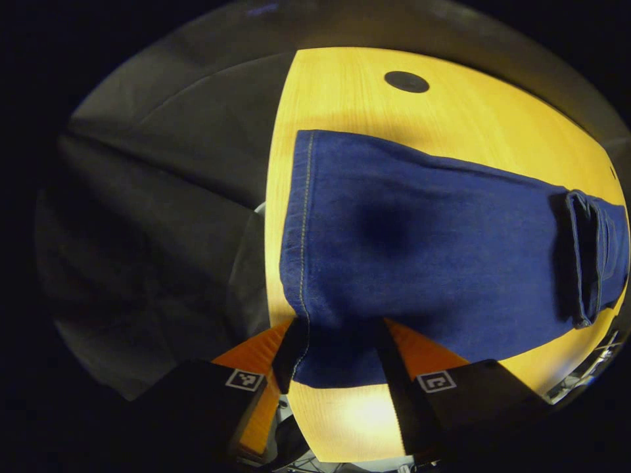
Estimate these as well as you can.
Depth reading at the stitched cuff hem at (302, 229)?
14.9 cm

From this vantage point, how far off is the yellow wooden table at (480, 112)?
15.0 cm

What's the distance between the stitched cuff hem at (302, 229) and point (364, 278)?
5.8 cm

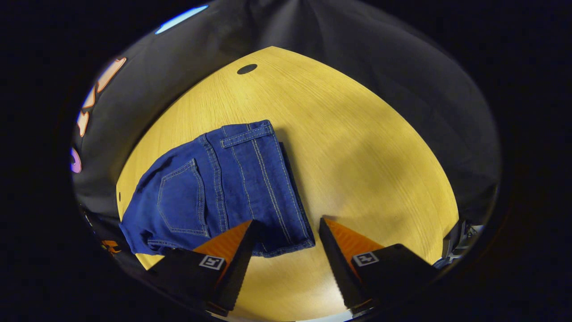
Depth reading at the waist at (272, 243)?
13.6 cm

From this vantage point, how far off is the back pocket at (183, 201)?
16.8 cm

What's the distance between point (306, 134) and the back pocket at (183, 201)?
21.0 cm

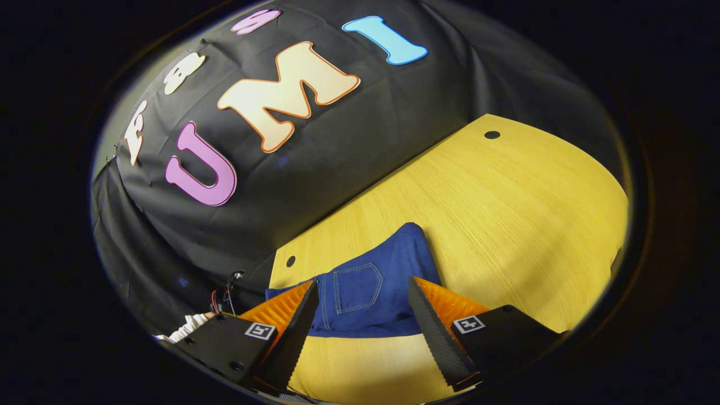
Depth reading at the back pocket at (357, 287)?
33.3 cm

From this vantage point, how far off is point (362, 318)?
27.2 cm

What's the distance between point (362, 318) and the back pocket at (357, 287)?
7.7 cm

